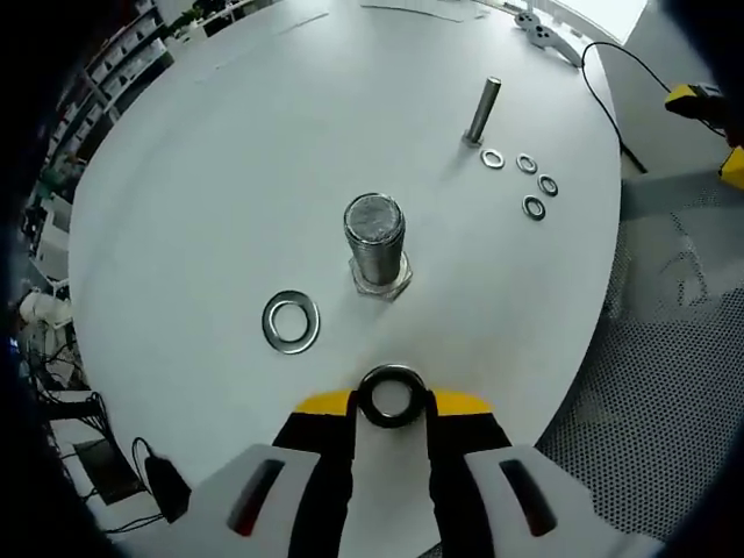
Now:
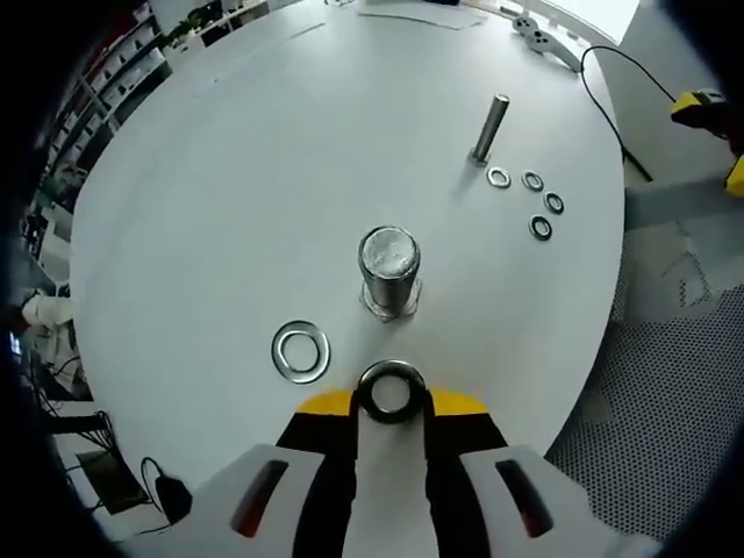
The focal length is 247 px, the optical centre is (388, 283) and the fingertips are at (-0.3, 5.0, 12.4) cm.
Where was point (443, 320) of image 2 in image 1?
[433, 298]
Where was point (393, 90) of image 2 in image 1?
[391, 77]
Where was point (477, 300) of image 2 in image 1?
[467, 279]
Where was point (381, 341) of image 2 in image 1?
[372, 318]
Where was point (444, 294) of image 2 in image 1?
[434, 272]
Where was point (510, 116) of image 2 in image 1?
[505, 101]
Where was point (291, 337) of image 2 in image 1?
[282, 307]
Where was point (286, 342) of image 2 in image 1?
[277, 312]
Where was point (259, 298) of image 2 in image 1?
[252, 270]
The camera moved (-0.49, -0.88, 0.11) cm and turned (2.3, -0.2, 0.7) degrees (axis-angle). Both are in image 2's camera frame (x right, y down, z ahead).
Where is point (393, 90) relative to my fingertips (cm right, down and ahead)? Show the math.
In image 1: (391, 77)
Lens distortion: too large to triangulate
Depth by eye: about 18.6 cm
Right of the camera: about 0.5 cm
Down from the camera: about -18.8 cm
From the fingertips = (right, down, depth) - fingertips = (0.5, -18.8, 18.6) - (-0.3, 5.0, 12.4) = (0.8, -23.8, 6.2) cm
Between the fingers? no
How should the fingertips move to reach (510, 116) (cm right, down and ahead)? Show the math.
In image 1: (505, 101)
Lens distortion: too large to triangulate
Depth by eye: about 17.9 cm
Right of the camera: about 12.1 cm
Down from the camera: about -16.4 cm
From the fingertips = (right, down, depth) - fingertips = (12.1, -16.4, 17.9) - (-0.3, 5.0, 12.4) = (12.4, -21.4, 5.5) cm
Between the fingers? no
